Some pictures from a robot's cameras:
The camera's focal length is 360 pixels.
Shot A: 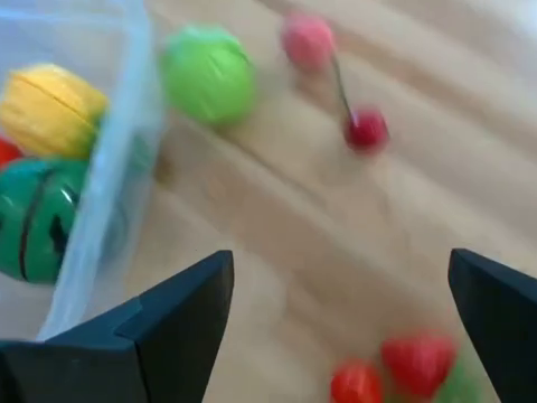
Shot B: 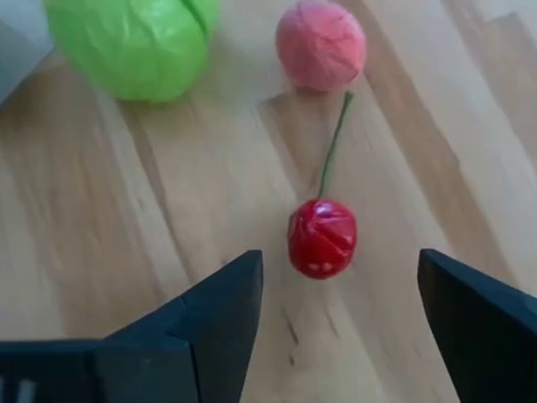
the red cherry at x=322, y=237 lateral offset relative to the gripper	Left: 7 mm.
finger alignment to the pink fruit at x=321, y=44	Left: 7 mm / up: 63 mm.
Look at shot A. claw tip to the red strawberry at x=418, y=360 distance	86 mm.
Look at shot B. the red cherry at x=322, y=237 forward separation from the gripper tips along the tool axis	7 mm.
